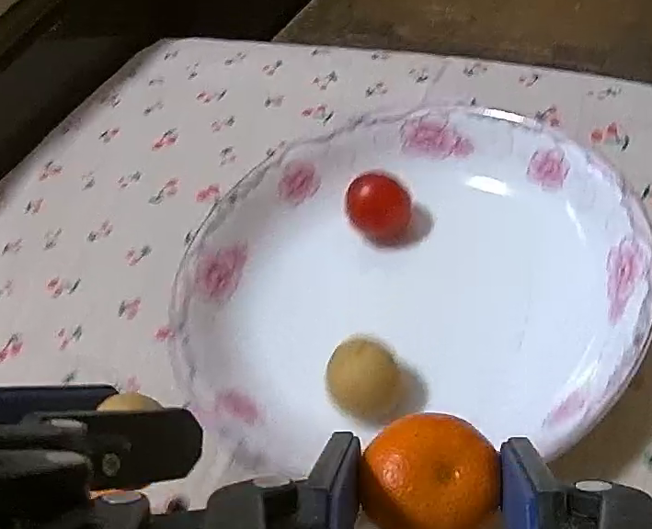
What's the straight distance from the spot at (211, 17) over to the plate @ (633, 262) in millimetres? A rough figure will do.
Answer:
It comes to 450 mm.
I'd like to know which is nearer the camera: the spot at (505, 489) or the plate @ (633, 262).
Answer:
The spot at (505, 489) is closer.
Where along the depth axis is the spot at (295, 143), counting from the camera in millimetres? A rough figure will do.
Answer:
314 mm or so.
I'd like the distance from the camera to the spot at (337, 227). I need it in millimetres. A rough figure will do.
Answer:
Looks like 309 mm.
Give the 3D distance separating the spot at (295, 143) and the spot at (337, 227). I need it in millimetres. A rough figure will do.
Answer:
Looks like 44 mm.
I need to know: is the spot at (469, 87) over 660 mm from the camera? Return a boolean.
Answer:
False
